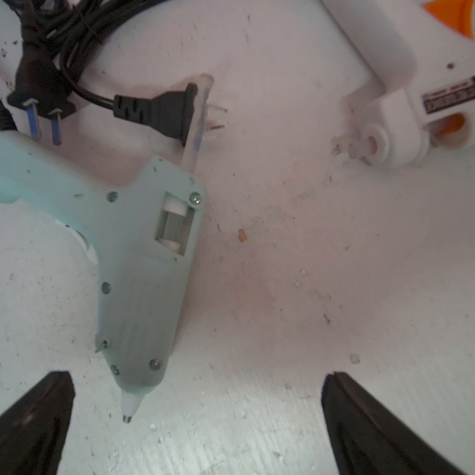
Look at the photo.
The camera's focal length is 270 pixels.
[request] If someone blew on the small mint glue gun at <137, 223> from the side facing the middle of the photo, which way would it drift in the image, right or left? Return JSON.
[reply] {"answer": "left"}
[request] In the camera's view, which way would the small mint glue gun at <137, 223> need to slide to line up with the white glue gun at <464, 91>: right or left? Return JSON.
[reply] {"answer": "right"}
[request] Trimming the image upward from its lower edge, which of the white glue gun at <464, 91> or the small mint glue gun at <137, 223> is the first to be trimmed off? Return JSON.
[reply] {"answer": "the small mint glue gun"}
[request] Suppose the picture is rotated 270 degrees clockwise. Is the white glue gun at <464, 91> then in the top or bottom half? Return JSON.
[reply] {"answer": "top"}
